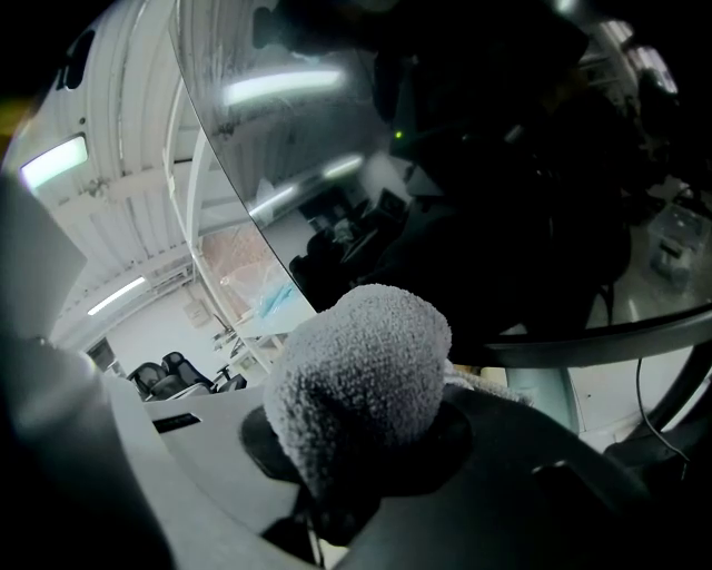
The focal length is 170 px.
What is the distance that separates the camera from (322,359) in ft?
0.17

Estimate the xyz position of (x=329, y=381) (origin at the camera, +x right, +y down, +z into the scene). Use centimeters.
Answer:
(-1.0, 3.0, 4.9)

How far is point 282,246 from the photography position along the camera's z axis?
10.9 centimetres

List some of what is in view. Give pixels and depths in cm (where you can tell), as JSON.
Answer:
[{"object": "cloth", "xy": [362, 369], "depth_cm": 5.0}, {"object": "glossy screen", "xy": [445, 168]}]

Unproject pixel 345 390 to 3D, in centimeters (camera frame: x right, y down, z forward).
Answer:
(-0.5, 3.3, 4.8)

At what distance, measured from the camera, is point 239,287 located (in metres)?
0.32

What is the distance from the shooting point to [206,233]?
545mm

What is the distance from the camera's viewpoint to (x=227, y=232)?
649 millimetres

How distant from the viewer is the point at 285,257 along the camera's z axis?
4.50 inches

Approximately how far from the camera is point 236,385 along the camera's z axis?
1332 millimetres

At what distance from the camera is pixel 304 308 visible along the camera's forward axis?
0.772 feet
